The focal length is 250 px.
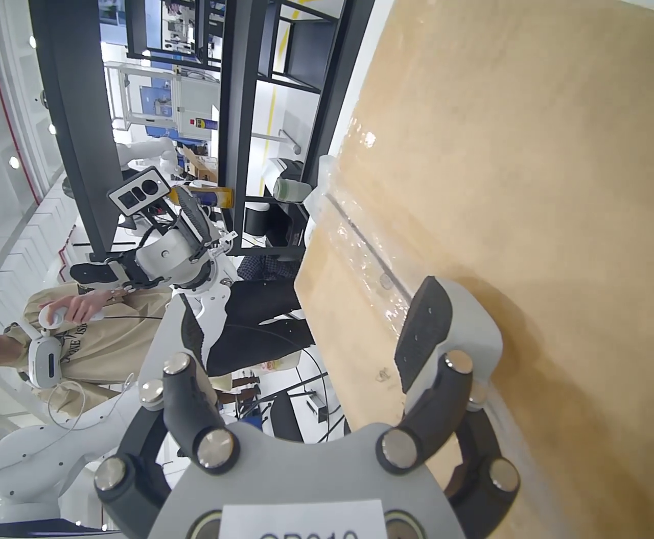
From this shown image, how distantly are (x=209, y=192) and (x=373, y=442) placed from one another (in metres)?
0.75

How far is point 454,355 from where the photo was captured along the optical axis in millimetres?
67

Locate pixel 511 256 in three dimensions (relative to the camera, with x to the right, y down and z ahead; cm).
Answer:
(6.6, -0.5, 8.3)

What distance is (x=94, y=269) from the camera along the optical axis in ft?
0.72

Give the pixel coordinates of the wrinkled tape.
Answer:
(357, 244)

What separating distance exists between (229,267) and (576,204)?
41.8 centimetres

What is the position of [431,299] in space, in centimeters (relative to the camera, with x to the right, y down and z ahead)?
(3.8, 1.0, 8.5)

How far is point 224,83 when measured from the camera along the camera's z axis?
64.6 cm

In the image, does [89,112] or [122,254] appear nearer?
[122,254]

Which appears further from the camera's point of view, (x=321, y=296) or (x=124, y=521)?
(x=321, y=296)

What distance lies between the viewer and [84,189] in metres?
0.46

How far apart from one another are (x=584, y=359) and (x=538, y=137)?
68 mm

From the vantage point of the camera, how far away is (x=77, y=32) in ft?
1.29

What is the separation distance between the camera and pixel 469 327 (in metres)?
0.07

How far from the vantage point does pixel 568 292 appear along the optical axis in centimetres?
6.9

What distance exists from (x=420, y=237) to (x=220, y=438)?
0.11 metres

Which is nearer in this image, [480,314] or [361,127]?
[480,314]

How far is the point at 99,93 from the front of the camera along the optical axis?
20.74 inches
